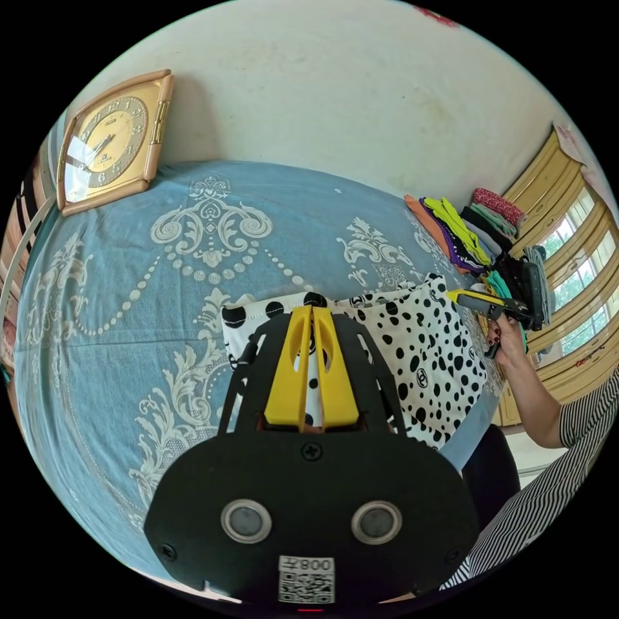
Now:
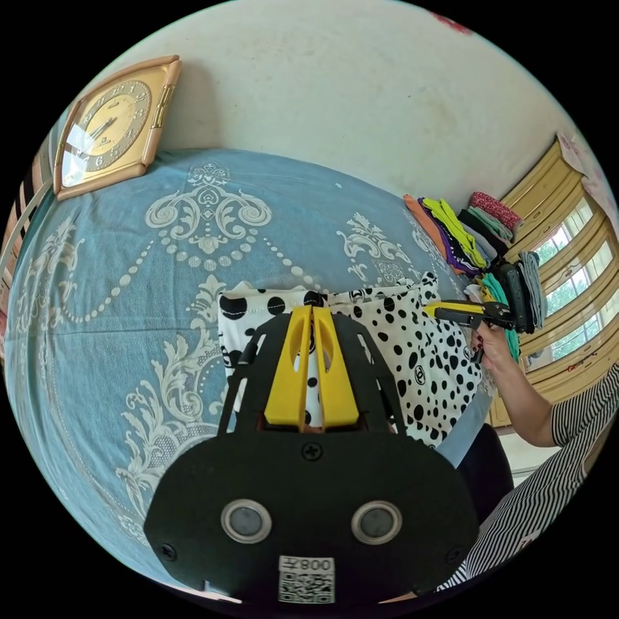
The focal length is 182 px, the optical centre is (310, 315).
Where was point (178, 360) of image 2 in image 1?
[187, 368]
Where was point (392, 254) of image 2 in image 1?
[393, 257]
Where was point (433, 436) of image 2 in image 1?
[436, 438]
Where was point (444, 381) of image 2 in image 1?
[448, 383]
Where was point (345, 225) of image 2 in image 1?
[345, 232]
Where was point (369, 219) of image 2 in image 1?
[369, 223]
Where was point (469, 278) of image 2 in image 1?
[474, 277]
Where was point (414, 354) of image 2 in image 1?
[415, 357]
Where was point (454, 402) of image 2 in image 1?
[458, 403]
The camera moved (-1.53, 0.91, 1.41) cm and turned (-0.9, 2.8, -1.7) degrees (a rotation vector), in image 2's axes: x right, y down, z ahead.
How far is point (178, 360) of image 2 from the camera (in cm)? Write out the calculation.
Same point in image 1: (187, 368)
Lens distortion: too large to triangulate
Depth ≈ 21.5 cm
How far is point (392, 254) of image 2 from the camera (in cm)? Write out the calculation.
Same point in image 1: (393, 257)
Lens distortion: too large to triangulate
Depth ≈ 54.8 cm
